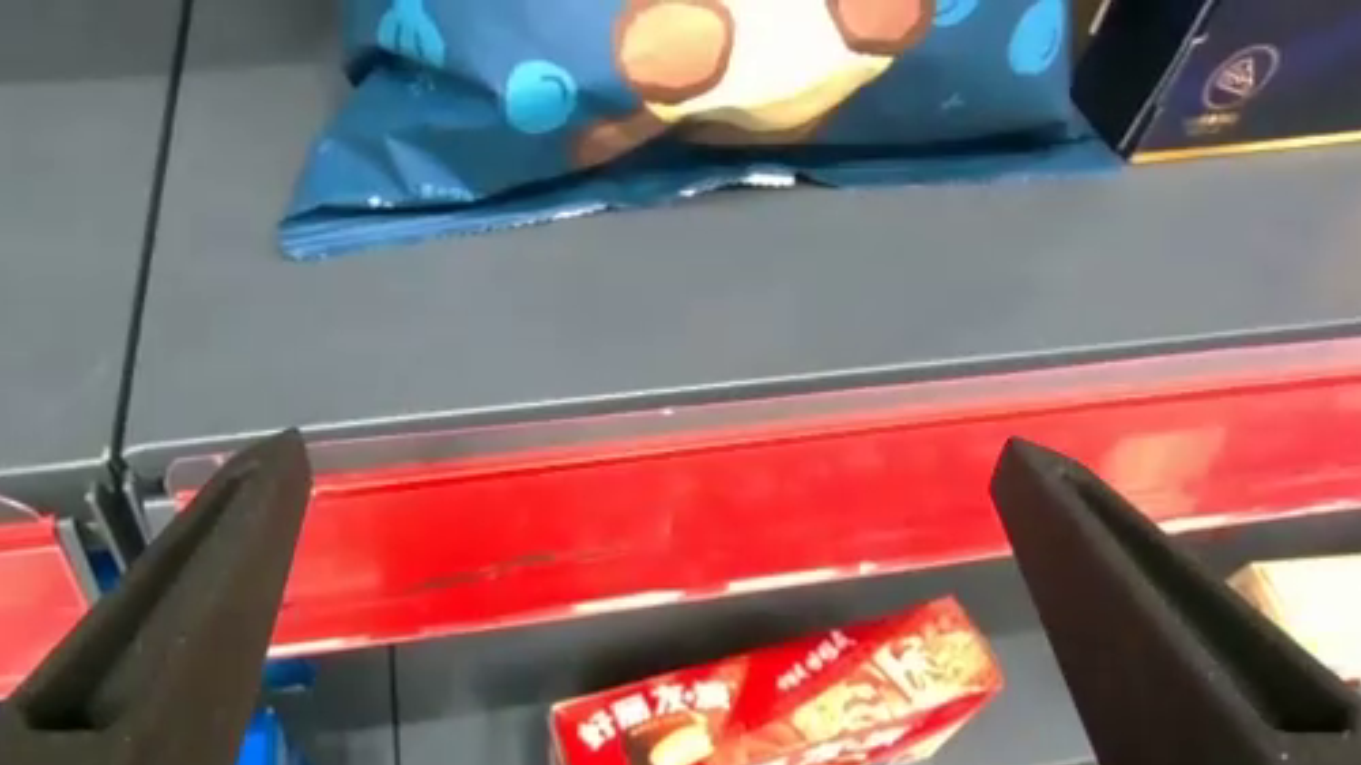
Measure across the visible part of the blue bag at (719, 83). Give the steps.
True size ≈ 16.8 cm
Endpoints: (329, 129), (1064, 43)
Size in pixels = sqrt((1064 - 329)^2 + (129 - 43)^2) = 740 px
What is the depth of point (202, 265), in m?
0.201
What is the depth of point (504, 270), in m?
0.202
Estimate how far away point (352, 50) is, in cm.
20.3
